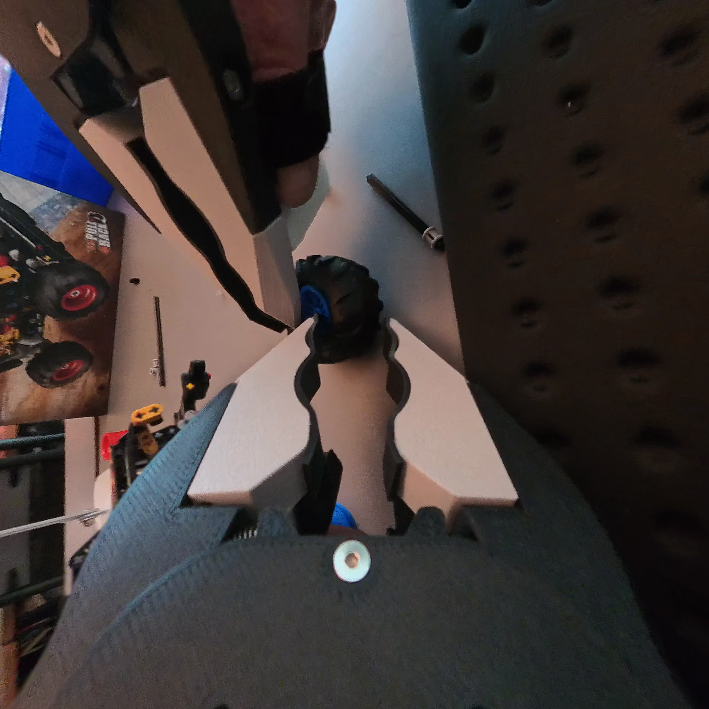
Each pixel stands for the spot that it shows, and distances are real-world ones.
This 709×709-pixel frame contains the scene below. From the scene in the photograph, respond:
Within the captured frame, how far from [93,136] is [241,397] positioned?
10.4 centimetres

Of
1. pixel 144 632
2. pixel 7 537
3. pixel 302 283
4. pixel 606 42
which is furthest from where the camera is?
pixel 7 537

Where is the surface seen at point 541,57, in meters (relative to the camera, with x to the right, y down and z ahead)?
(0.063, -0.100, 0.100)

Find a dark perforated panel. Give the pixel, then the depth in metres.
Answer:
(575, 268), 0.093 metres

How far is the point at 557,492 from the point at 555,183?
3.70 inches

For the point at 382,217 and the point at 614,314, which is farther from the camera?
the point at 382,217

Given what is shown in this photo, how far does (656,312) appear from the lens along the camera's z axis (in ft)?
0.269

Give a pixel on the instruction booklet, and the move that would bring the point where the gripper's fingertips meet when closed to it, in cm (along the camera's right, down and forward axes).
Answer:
(57, 307), offset (-33.6, -3.8, 18.5)

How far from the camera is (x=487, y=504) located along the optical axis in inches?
2.43

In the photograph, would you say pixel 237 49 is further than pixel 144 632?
Yes

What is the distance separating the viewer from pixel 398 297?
0.494ft

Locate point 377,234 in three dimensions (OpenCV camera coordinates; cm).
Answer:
(1.2, -6.4, 15.9)

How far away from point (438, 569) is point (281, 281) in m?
0.108

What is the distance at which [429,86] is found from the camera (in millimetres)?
125

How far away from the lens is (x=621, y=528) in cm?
8.4

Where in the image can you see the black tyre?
(345, 307)

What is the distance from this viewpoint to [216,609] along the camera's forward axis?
44 mm

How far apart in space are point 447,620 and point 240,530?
4.1 centimetres

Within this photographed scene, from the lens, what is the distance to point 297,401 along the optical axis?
0.285 feet

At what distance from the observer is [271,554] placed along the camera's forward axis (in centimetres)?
5.0
